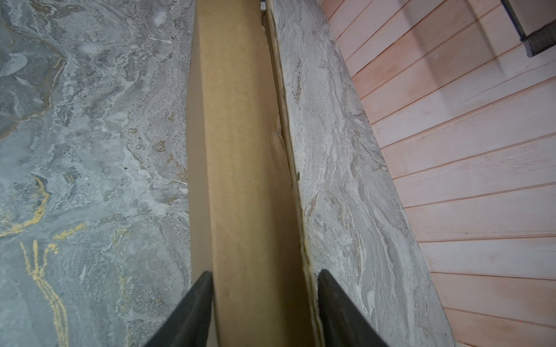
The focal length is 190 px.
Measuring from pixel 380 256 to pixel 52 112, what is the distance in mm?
527

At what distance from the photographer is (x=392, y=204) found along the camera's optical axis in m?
0.45

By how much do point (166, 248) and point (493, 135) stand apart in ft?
1.82

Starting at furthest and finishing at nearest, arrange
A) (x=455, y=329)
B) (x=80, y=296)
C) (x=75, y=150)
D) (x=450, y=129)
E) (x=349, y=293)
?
(x=455, y=329)
(x=450, y=129)
(x=349, y=293)
(x=75, y=150)
(x=80, y=296)

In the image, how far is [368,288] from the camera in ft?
1.12

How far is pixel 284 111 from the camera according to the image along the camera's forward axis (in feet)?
0.35

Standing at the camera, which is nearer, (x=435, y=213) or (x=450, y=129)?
(x=450, y=129)

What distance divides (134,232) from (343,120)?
443 mm

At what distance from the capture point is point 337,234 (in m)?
0.34

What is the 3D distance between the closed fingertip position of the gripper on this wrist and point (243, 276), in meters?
0.02

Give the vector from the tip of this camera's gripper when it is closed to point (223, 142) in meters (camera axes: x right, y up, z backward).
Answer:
(-0.019, 0.063, -0.003)

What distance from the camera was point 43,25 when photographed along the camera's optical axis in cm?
22.4

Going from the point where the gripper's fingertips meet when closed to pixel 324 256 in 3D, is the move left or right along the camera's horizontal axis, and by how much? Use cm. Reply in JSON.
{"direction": "right", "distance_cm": 9.9}

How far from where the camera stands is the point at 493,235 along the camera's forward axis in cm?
36.5

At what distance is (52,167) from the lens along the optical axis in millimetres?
192

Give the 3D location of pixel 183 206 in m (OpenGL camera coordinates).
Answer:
(-0.098, -0.042, -0.238)

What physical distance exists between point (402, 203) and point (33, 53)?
26.61 inches

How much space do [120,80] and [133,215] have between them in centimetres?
16.0

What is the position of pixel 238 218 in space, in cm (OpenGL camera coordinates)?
(-1.2, -2.1, -8.9)

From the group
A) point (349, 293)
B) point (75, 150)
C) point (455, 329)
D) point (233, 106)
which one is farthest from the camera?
point (455, 329)

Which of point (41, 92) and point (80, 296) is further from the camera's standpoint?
point (41, 92)

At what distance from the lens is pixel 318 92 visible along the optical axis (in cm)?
44.2

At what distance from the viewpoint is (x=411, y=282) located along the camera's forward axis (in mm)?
404

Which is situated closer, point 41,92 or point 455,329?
point 41,92

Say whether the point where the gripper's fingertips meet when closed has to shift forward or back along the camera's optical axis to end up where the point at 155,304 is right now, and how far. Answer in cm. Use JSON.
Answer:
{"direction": "forward", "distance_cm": 10.5}

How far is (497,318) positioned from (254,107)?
602 millimetres

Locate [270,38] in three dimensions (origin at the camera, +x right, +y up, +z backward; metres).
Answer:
(0.004, 0.075, -0.119)
